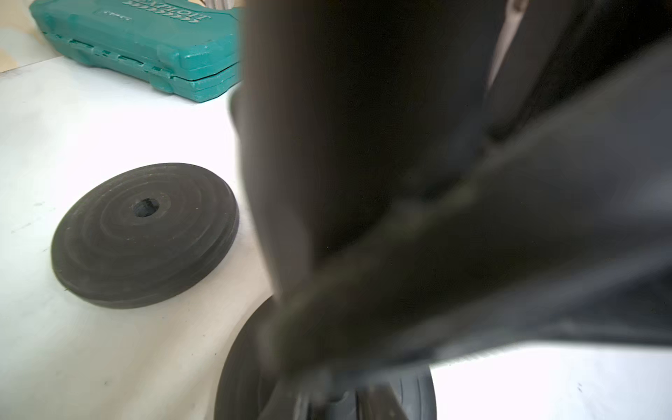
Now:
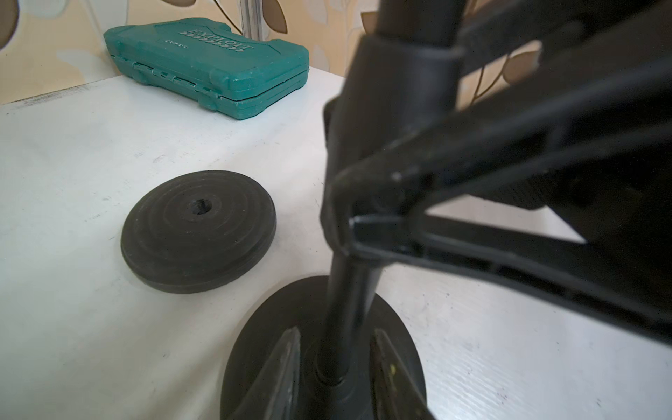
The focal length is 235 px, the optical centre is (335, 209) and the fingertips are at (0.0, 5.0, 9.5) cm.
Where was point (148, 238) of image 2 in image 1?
[82, 250]
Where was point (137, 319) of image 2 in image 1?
[74, 343]
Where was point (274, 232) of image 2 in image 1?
[235, 229]
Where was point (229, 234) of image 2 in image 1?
[178, 237]
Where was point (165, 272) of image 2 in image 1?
[102, 288]
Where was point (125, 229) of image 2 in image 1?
[55, 240]
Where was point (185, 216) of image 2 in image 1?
[126, 221]
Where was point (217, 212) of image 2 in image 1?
[165, 213]
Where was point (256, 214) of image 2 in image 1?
[212, 211]
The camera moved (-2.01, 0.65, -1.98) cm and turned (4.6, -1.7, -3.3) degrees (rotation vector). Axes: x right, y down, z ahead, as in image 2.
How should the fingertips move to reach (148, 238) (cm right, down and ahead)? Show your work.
In image 1: (82, 250)
Lens distortion: small
Corrected for the turn = (82, 250) rotated by (-4.6, 1.7, 3.3) degrees = (91, 254)
Shift in x = 91 − 148 = -57 px
Pixels from centre = 91 − 335 = -244 px
Depth = (focal length × move right − pixels from centre × move ahead) / shift = (235 × (-2.01) − (-244) × (-1.98)) / (-57) = (-472.35 − 483.12) / (-57) = -955.47 / (-57) = 16.8 cm
Right of the camera = (x − centre x) × depth / focal length = (148 − 335) × 16.8 / 235 = -13.4 cm
Down from the camera = (y − centre y) × depth / focal length = (238 − 209) × 16.8 / 235 = 2.1 cm
From the fingertips = (right, down, depth) − fingertips = (-13.4, 2.1, 16.8) − (0.0, 5.0, 9.5) = (-13.4, -2.9, 7.3) cm
Is that point where the fingertips would close? no
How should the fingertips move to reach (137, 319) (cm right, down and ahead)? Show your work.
In image 1: (74, 343)
Lens distortion: small
Corrected for the turn = (74, 343) rotated by (-4.6, 1.7, 3.3) degrees = (70, 349)
Shift in x = 70 − 137 = -67 px
Pixels from centre = 70 − 335 = -265 px
Depth = (focal length × move right − pixels from centre × move ahead) / shift = (235 × (-2.01) − (-265) × (-1.98)) / (-67) = (-472.35 − 524.7) / (-67) = -997.05 / (-67) = 14.9 cm
Right of the camera ≈ -12.6 cm
Down from the camera ≈ 6.5 cm
From the fingertips = (right, down, depth) − fingertips = (-12.6, 6.5, 14.9) − (0.0, 5.0, 9.5) = (-12.6, 1.5, 5.4) cm
Is that point where the fingertips would close? no
